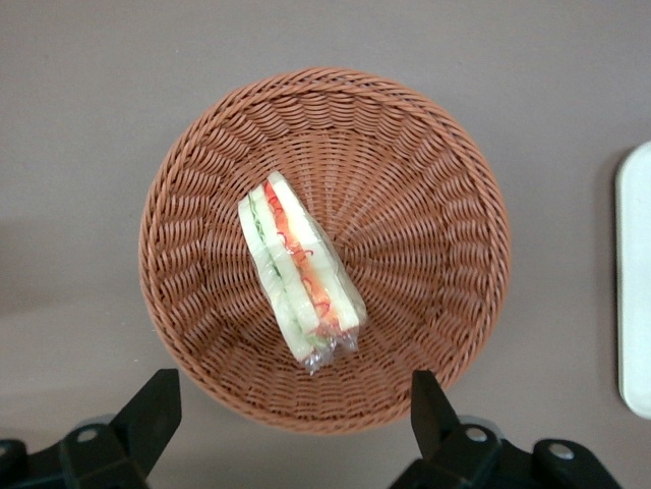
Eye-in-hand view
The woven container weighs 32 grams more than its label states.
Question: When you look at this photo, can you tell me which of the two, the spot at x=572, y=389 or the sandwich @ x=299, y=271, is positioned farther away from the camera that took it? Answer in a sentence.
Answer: In terms of distance to the camera, between the spot at x=572, y=389 and the sandwich @ x=299, y=271 the larger belongs to the spot at x=572, y=389.

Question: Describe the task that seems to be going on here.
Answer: A gripper seems to be placing a wrapped sandwich in a wicker basket or taking it out.

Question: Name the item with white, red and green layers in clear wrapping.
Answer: a sandwich

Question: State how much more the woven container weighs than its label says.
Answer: 32 grams

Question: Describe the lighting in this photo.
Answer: soft and even

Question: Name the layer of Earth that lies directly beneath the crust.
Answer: the mantle

